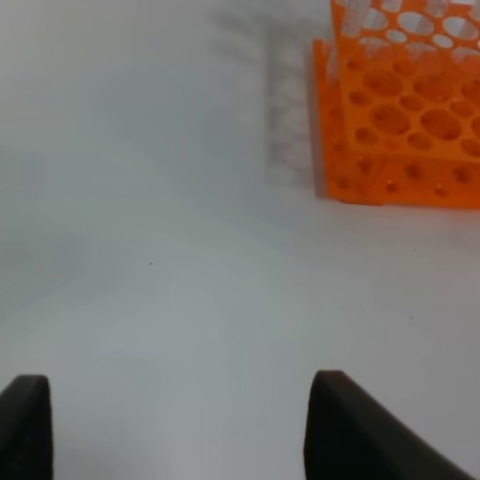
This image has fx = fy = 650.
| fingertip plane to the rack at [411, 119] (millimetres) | 345 |
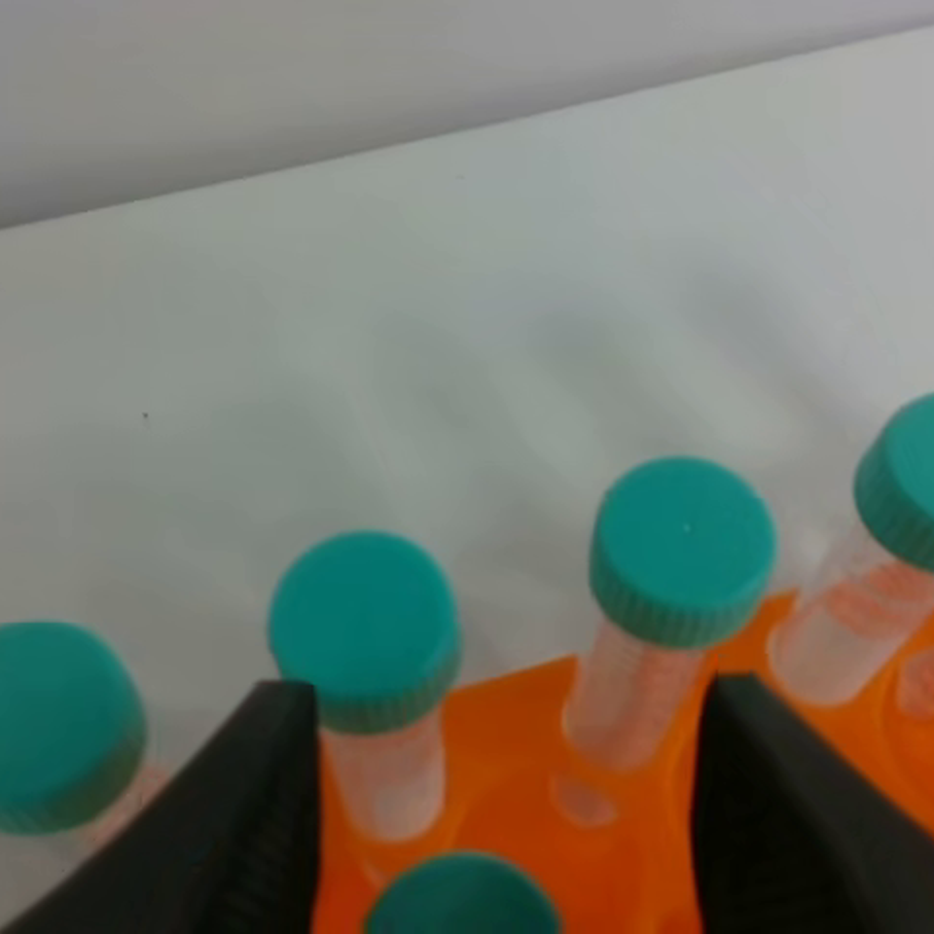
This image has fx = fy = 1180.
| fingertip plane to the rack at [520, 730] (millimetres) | 45 |
